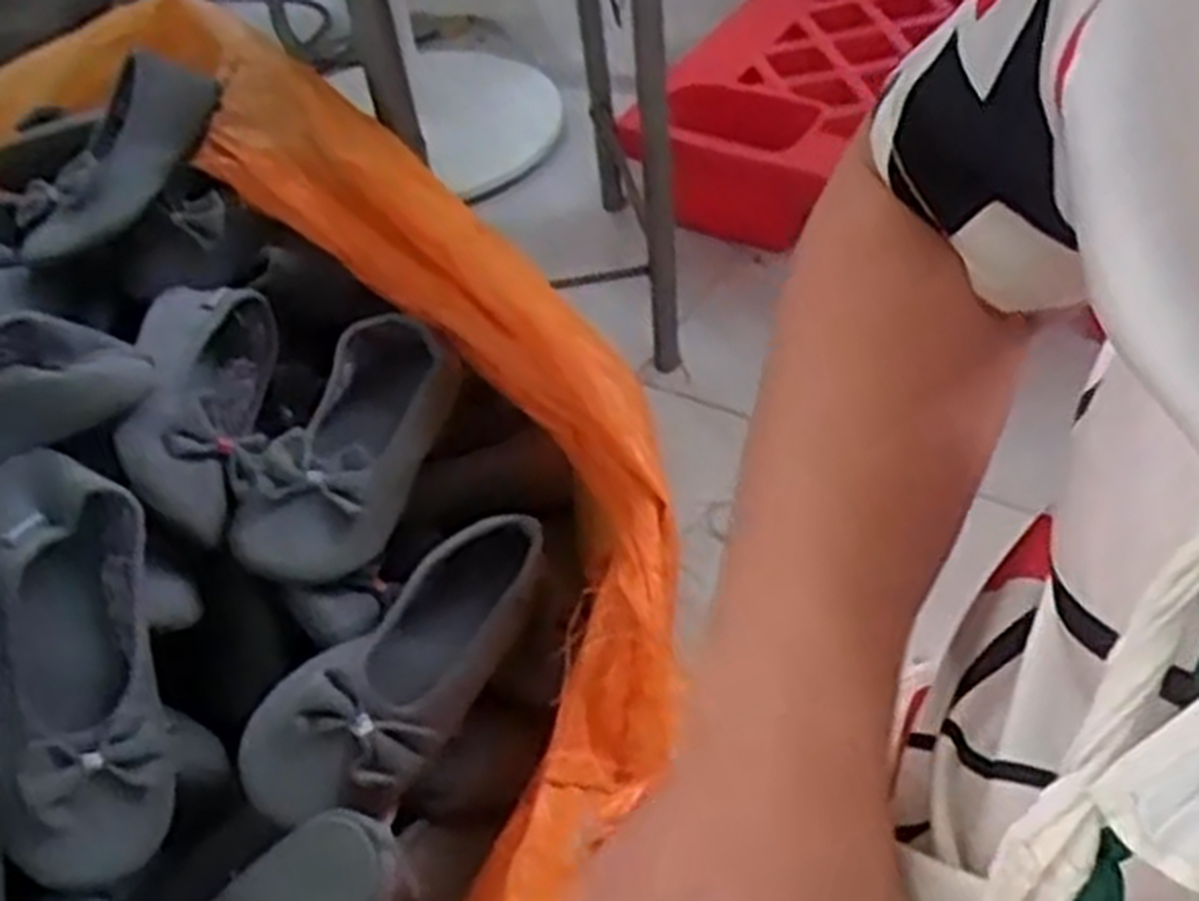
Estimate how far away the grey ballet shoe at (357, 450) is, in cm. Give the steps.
Opposite edges: (401, 314), (269, 579)
True size parallel to the image plane ≈ 20.0 cm
Apparent size = sqrt((401 - 269)^2 + (579 - 314)^2) = 296 px
Focal length ≈ 1220 px
Distance from the camera = focal length * true size / apparent size = 1220 * 20.0 / 296 = 82.4 cm
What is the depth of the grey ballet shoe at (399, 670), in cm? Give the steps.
Opposite edges: (514, 515), (276, 822)
True size parallel to the image plane ≈ 23.5 cm
Apparent size = sqrt((514 - 276)^2 + (822 - 515)^2) = 388 px
Distance from the camera = focal length * true size / apparent size = 1220 * 23.5 / 388 = 73.9 cm
